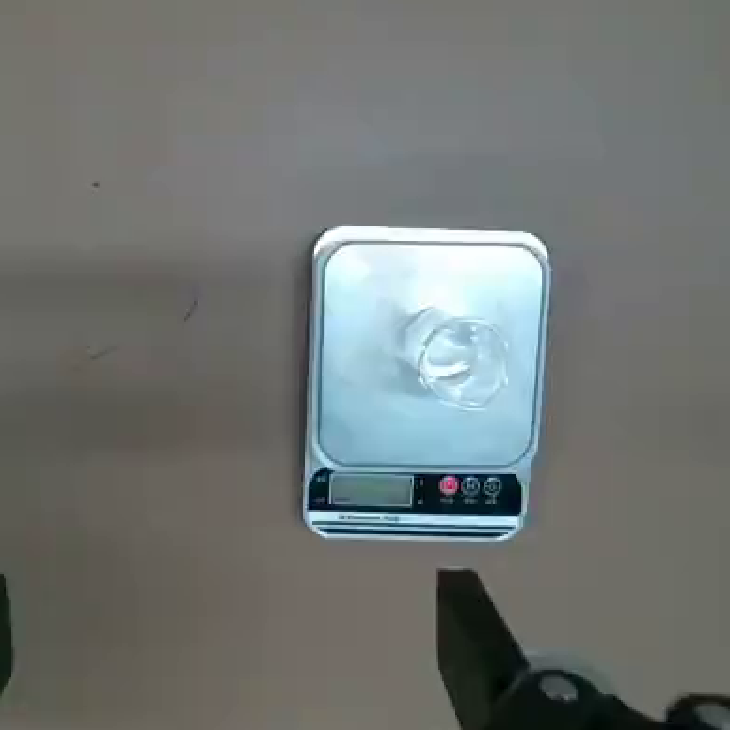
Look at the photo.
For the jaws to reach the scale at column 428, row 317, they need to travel 4.1 inches to the right, 0.9 inches up and 11.4 inches forward.
